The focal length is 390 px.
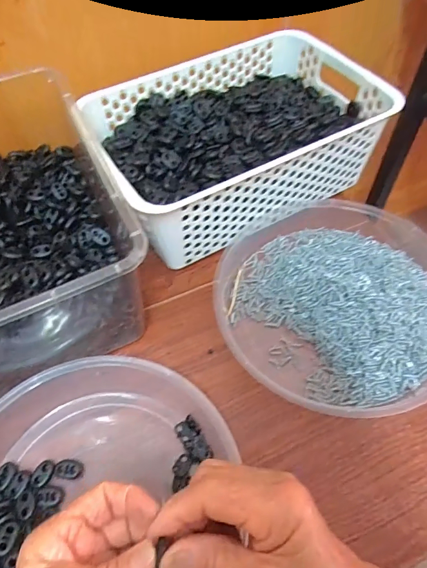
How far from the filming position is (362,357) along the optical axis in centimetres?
35.0

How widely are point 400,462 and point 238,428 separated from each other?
0.446ft

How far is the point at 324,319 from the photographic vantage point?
37.6 centimetres

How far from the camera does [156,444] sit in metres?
0.332

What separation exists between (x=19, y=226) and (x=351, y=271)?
0.342 meters

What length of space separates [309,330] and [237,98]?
0.287 metres

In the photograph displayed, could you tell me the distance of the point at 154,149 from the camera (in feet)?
1.405

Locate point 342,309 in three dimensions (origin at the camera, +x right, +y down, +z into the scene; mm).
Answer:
(123, 24, 371)

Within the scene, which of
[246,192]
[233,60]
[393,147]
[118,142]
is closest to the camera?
[246,192]

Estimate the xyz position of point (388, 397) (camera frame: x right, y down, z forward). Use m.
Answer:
(0.153, 0.099, 0.338)

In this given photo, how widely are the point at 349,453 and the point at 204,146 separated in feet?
1.104

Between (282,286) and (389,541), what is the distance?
23.1 centimetres

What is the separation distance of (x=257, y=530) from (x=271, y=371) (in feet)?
0.598

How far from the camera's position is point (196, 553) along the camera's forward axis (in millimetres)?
199

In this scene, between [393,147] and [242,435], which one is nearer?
[242,435]

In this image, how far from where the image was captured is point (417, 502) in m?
0.306

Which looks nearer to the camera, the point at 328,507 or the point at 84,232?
the point at 328,507

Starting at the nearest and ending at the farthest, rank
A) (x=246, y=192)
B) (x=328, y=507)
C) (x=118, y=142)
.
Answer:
(x=328, y=507), (x=246, y=192), (x=118, y=142)

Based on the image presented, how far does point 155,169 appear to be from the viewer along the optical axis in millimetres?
416

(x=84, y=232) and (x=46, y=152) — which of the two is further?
(x=46, y=152)

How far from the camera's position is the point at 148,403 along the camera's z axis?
35.5cm

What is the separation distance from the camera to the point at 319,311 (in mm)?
380

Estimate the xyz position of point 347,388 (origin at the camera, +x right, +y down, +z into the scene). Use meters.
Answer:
(0.119, 0.094, 0.347)
